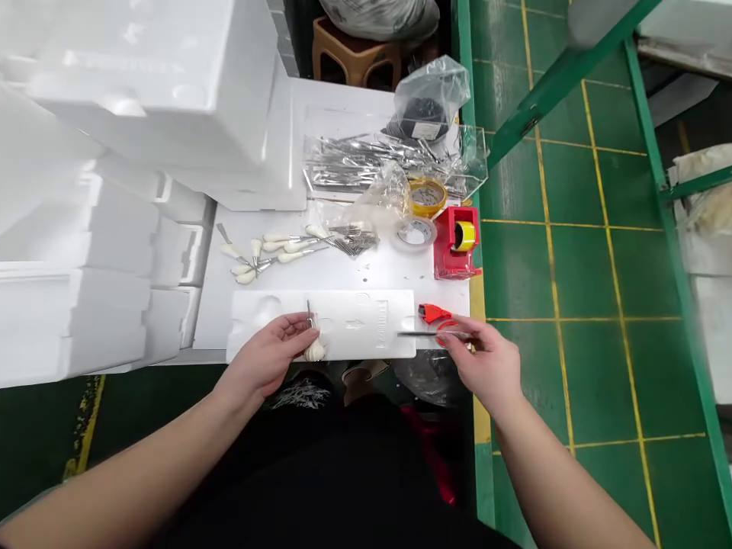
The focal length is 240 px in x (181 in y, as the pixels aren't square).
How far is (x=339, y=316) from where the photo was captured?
0.443 metres

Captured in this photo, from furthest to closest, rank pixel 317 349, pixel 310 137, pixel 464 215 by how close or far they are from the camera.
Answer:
1. pixel 310 137
2. pixel 464 215
3. pixel 317 349

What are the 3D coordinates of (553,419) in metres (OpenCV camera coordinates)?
(0.467, 0.479, 0.537)

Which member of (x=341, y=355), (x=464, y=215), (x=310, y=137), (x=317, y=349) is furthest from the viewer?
(x=310, y=137)

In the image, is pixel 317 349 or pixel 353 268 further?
pixel 353 268

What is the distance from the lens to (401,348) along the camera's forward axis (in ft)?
1.399

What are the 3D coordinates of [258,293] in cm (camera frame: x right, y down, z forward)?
(-19.2, 4.6, 45.5)

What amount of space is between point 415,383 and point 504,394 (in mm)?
783

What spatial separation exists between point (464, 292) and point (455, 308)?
6.0 cm

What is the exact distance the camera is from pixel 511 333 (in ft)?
1.874

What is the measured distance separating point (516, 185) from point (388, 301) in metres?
0.610

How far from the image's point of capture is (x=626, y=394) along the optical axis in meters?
0.569

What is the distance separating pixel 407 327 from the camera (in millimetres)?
442

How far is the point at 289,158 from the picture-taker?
487 mm

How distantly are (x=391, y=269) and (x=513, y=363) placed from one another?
363 millimetres

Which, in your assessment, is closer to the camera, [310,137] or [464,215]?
[464,215]

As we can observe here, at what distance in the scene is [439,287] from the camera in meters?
0.561

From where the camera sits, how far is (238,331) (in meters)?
0.454

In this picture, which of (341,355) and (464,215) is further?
(464,215)

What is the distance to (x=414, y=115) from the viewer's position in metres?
0.501

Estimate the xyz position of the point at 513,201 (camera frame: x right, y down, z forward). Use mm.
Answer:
(432, -283, 645)

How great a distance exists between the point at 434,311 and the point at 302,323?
0.875ft

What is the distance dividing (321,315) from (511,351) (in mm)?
312
